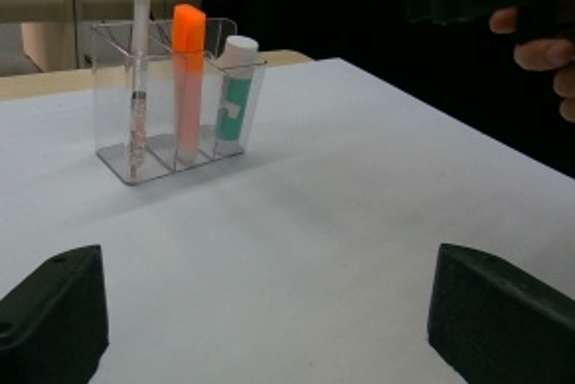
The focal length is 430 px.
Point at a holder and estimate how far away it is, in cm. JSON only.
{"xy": [202, 103], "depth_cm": 32.8}
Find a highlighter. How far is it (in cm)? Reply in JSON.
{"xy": [186, 147], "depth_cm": 34.7}
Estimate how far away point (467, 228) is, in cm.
38.0
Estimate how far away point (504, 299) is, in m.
0.082
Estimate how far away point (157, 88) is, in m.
0.293
